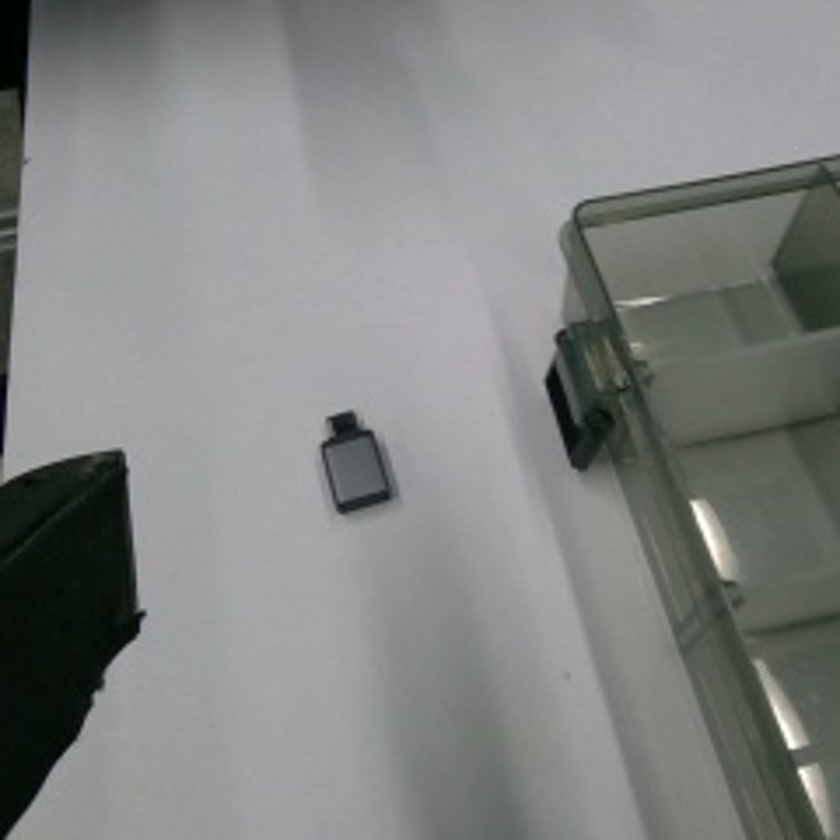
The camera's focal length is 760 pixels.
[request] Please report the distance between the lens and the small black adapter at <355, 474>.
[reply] The camera is 19 cm from the small black adapter at <355, 474>.
